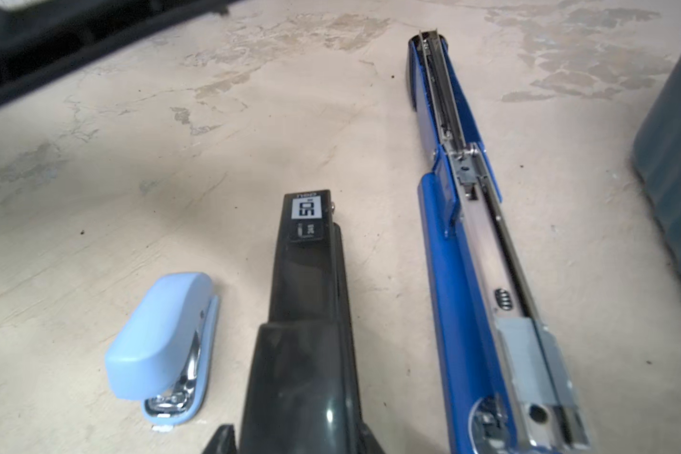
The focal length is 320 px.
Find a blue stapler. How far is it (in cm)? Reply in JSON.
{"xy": [159, 353], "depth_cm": 11.7}
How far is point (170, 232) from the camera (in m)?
0.209
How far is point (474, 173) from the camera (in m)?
0.156
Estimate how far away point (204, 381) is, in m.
0.141
